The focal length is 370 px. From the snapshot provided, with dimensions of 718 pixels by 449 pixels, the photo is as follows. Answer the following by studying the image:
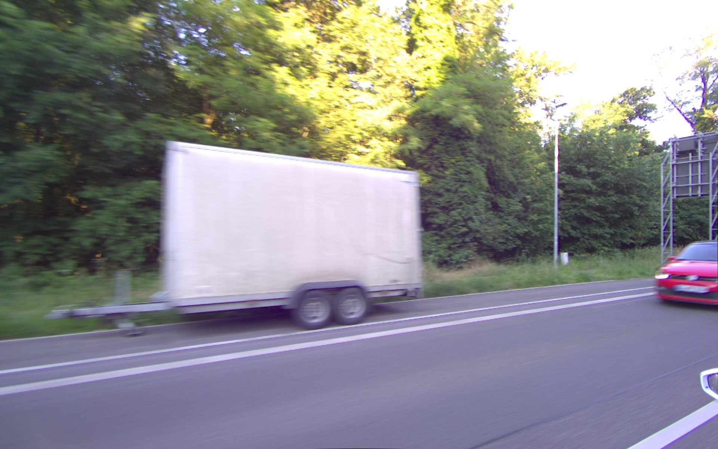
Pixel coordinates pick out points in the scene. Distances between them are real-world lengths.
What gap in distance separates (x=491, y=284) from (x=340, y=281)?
675 centimetres

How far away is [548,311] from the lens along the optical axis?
288 inches

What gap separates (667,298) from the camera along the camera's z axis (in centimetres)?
894

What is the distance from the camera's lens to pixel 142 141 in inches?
432

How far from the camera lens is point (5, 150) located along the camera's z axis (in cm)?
1075

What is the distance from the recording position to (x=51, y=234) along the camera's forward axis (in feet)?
35.6

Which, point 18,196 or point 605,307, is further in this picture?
point 18,196

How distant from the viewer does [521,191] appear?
20250 mm

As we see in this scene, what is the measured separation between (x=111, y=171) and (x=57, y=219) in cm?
206

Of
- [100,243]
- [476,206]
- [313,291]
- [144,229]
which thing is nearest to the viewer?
[313,291]

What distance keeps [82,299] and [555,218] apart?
70.5 ft

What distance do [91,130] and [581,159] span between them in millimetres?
26508

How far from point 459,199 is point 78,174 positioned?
575 inches

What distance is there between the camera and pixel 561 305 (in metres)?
8.00

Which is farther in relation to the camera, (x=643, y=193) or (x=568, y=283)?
(x=643, y=193)

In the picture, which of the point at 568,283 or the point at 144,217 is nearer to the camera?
the point at 144,217

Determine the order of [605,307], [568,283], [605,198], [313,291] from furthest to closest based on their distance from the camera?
1. [605,198]
2. [568,283]
3. [605,307]
4. [313,291]

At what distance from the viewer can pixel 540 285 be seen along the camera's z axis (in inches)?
455

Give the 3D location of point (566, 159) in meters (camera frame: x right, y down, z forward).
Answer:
(14.07, -4.45, 25.28)

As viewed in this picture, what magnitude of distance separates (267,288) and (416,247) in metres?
3.24

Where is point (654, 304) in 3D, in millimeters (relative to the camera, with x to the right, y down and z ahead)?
(6494, 1635, 8172)

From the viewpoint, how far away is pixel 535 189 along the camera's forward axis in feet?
65.6

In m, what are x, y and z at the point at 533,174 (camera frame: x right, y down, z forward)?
(10.99, -3.21, 23.56)
